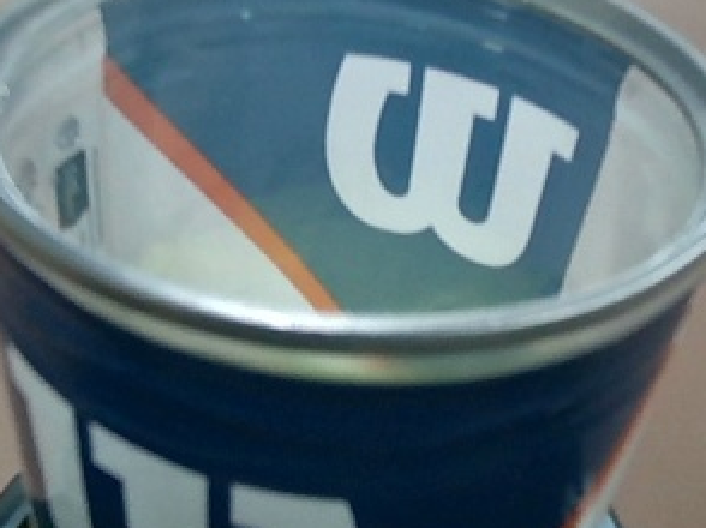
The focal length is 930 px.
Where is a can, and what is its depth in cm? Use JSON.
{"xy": [356, 214], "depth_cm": 16.2}
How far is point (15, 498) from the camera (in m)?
0.14
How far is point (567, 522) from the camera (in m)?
0.11
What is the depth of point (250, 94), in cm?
15.2
